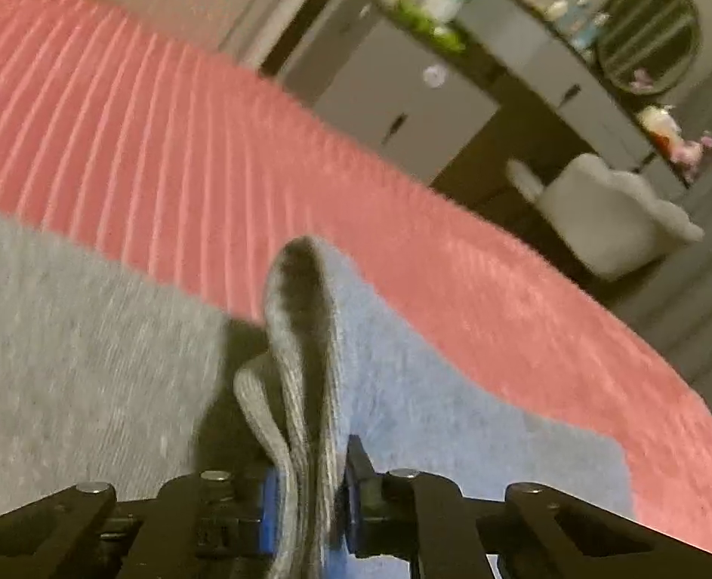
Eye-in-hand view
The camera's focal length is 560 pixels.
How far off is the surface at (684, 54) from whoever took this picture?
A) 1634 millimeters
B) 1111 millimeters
A)
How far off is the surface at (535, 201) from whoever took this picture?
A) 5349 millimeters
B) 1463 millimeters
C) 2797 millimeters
B)
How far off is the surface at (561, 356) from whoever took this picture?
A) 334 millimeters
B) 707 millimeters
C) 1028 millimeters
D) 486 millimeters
D)
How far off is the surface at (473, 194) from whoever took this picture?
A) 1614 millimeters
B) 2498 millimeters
A)
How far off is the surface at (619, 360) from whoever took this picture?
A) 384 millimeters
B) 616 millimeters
B)
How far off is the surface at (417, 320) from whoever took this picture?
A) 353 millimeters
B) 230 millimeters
A)
